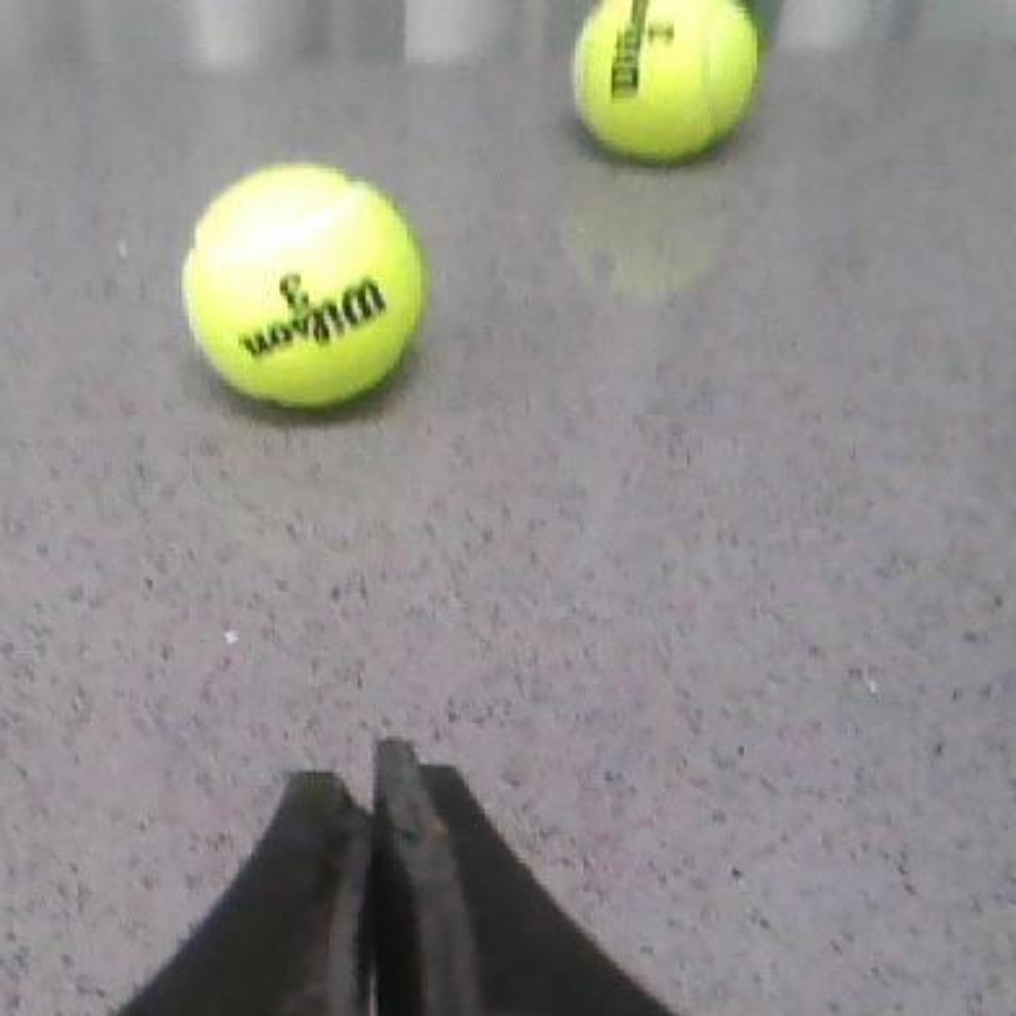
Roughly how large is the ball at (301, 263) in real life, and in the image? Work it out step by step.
Actual size ≈ 6.5 cm
Edges: (301, 164), (301, 405)
Apparent size = 405 − 164 = 241 px
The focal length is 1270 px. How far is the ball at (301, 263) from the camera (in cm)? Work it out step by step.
Depth = focal length × actual size / apparent size = 1270 × 6.5 / 241 = 34.3 cm
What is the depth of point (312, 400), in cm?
36.5
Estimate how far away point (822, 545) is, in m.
0.325
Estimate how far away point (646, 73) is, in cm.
45.8
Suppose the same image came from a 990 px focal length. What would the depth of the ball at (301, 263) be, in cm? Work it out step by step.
Depth = focal length × actual size / apparent size = 990 × 6.5 / 241 = 26.7 cm
